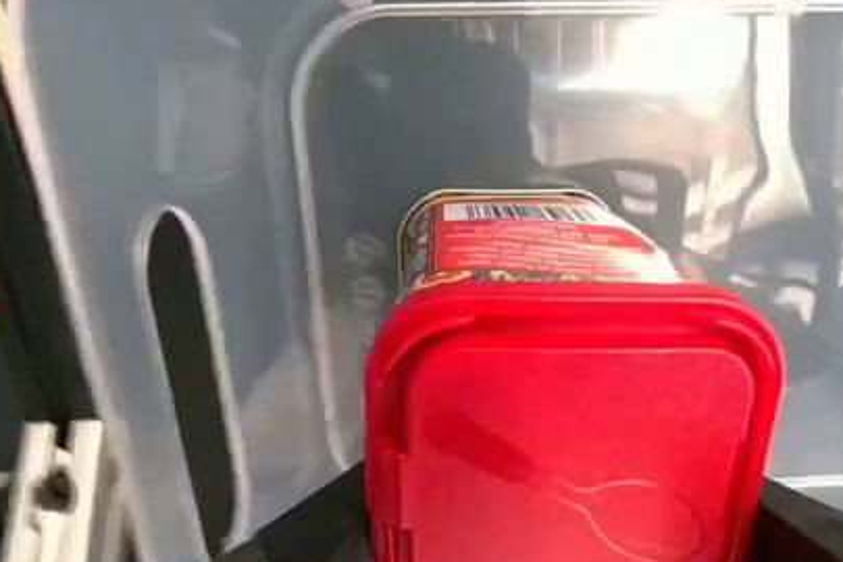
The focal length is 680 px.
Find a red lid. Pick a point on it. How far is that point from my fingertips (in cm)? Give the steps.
Where the fingertips would meet: pixel (553, 483), depth: about 10.9 cm
Red lid: pixel (573, 400), depth: about 7.5 cm
Ahead = object depth - fingertip depth = 7.5 - 10.9 = -3.4 cm
Right of the fingertips: about -0.1 cm
Down from the fingertips: about -1.5 cm
Distance = sqrt(ahead^2 + right^2 + down^2) = sqrt((-3.4)^2 + (-0.1)^2 + (-1.5)^2) = 3.7 cm
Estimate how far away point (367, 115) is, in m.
0.15
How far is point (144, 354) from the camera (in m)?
0.17
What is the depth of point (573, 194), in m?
0.15
